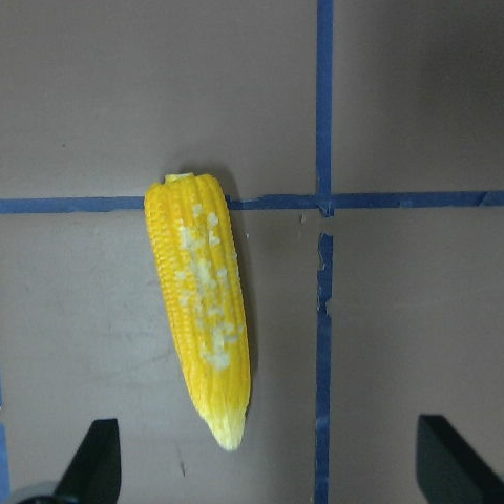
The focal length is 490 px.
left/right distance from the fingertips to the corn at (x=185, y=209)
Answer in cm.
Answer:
3.7 cm to the left
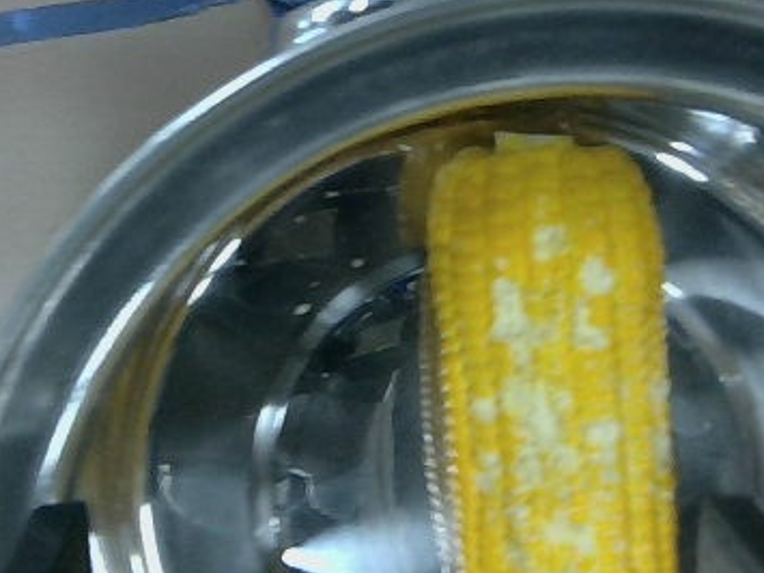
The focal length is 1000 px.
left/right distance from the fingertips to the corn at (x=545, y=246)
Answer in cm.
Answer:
3.4 cm to the right
